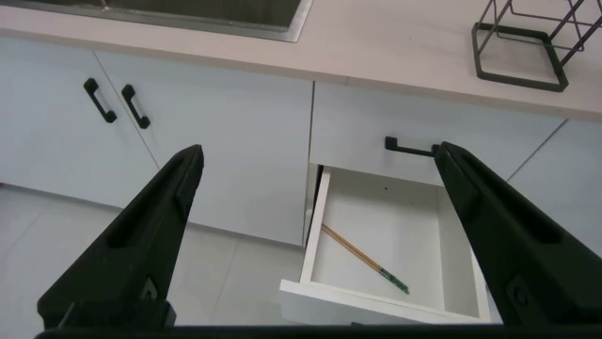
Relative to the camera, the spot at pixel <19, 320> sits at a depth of 0.87 m.
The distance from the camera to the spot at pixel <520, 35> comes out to 0.48 m.
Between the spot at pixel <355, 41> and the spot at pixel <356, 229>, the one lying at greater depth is the spot at pixel <356, 229>.
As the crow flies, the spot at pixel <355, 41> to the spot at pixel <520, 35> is 0.26 m.
